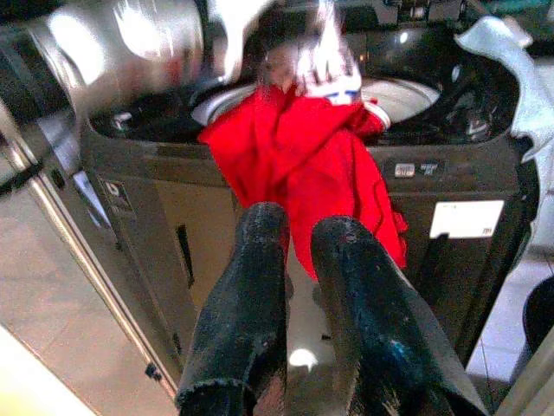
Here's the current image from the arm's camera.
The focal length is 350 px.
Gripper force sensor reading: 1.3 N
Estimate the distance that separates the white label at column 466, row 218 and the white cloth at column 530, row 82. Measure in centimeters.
15.9cm

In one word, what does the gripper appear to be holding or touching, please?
Cloth

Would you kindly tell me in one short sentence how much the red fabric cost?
I'm sorry, but I can't tell its price from a photo.

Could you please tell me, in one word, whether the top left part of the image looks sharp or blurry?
Blurry

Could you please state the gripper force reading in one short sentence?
The gripper force reading is 1.3 N.

